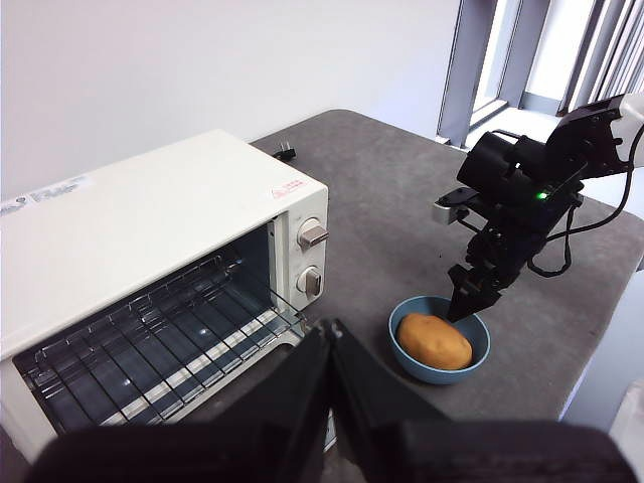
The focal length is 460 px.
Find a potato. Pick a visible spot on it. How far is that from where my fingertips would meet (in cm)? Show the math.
Where the fingertips would meet: at (333, 352), depth ≈ 12.3 cm
Potato: at (430, 339), depth ≈ 55.4 cm
Forward = object depth - fingertip depth = 55.4 - 12.3 = 43.1 cm
Right of the fingertips ≈ 12.1 cm
Down from the fingertips ≈ 8.8 cm
Straight-line distance = sqrt(forward^2 + right^2 + down^2) = sqrt(43.1^2 + 12.1^2 + 8.8^2) = 45.6 cm
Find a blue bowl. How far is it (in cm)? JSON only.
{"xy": [470, 326], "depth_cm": 58.1}
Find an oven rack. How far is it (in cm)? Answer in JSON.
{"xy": [144, 362], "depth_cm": 52.6}
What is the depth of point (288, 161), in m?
1.022
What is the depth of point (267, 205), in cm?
48.5
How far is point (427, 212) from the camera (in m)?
0.864
